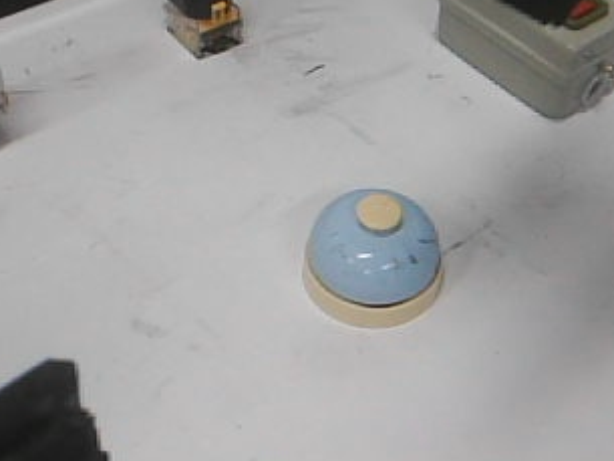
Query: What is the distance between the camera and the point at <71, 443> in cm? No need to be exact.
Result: 10 cm.
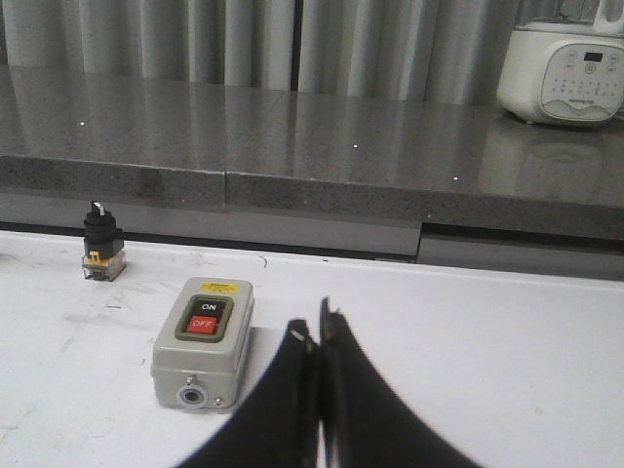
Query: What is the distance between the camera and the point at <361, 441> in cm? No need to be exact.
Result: 7 cm.
